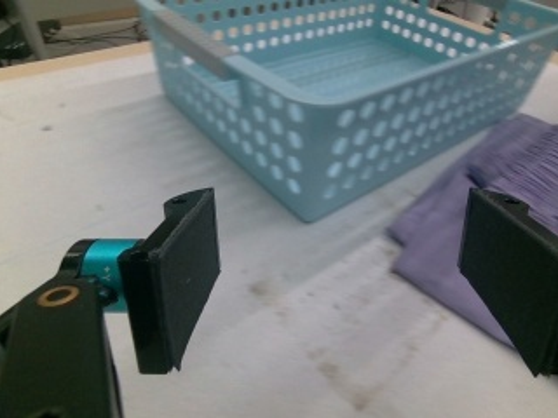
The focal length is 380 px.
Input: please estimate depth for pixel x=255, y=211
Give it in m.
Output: approximately 0.230 m
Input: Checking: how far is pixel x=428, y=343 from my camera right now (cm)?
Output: approximately 17.0 cm
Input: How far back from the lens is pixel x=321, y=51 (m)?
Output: approximately 0.404 m
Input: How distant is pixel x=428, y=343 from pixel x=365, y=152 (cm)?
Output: approximately 10.3 cm
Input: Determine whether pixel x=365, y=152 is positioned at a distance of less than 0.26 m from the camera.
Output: yes
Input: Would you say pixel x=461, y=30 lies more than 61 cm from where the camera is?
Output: no
